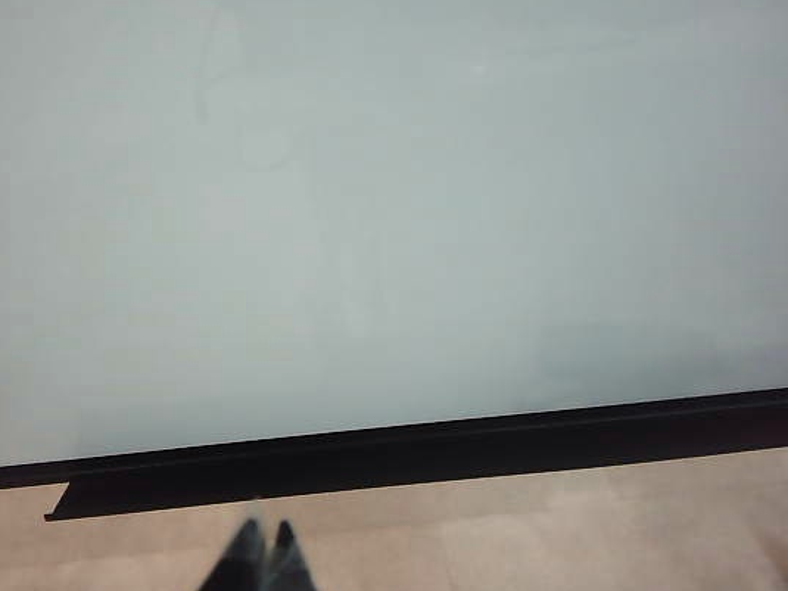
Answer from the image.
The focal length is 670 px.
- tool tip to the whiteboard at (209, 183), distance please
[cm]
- 37.0 cm
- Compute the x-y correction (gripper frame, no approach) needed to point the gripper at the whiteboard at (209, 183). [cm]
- 7.3 cm left / 7.9 cm down
